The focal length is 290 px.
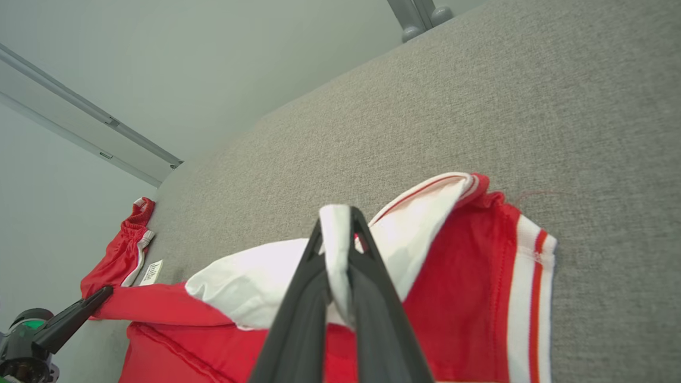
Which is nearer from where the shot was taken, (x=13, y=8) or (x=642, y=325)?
(x=642, y=325)

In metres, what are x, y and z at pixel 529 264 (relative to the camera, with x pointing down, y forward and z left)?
(0.033, 0.133, -0.085)

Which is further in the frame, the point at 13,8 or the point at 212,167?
the point at 13,8

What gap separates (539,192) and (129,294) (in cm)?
35.4

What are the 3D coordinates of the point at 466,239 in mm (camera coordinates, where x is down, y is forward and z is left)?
(25, 155, -66)

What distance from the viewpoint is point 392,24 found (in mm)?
547

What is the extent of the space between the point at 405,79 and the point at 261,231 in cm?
19.1

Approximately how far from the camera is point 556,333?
120mm

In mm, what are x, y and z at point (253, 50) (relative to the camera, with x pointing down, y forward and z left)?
(-305, 619, 189)

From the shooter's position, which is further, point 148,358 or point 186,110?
point 186,110

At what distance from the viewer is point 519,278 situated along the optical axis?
13.3 centimetres

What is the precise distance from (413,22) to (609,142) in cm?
49.3

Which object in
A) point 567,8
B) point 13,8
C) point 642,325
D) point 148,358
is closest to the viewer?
point 642,325

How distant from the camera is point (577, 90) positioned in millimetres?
166

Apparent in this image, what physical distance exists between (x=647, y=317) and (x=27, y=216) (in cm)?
103.8

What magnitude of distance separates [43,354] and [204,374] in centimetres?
17.4

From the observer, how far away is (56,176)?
28.23 inches

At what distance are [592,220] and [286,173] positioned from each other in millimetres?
234

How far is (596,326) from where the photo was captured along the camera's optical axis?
0.114 meters

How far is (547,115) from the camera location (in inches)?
6.61

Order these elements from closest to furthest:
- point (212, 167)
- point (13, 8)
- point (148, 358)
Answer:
point (148, 358), point (212, 167), point (13, 8)

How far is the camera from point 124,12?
0.572m

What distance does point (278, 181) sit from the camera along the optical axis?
292mm
